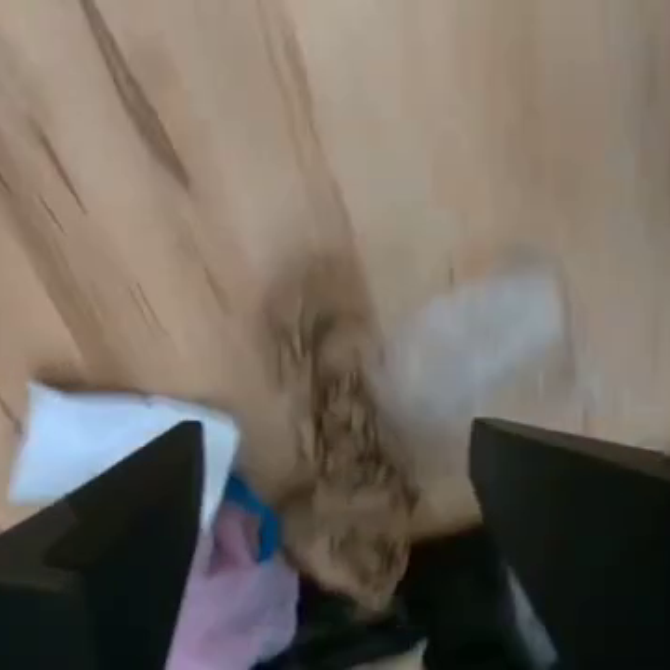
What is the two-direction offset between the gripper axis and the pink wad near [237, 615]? Left: 31 mm, down: 169 mm
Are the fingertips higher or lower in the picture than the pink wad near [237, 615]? Higher
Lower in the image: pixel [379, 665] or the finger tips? Pixel [379, 665]
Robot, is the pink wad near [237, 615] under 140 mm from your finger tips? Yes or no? No
